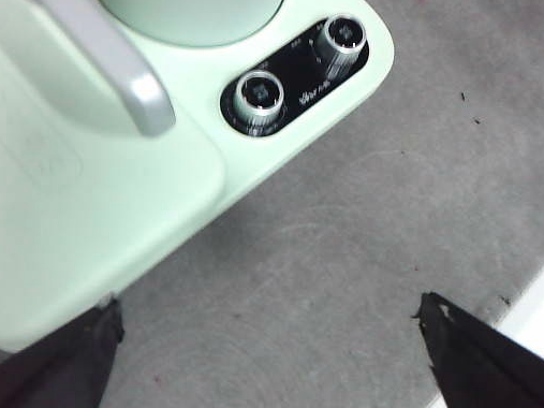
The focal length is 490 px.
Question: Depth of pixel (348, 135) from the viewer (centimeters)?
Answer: Maybe 42 cm.

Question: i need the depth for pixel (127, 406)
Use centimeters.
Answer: Pixel (127, 406) sits about 33 cm away.

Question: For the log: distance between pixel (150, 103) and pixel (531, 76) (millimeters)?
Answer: I'd say 385 mm.

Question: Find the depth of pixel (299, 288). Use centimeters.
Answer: Roughly 37 cm from the viewpoint.

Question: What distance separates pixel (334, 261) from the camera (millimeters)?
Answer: The depth is 381 mm.

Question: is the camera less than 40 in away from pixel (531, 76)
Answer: Yes

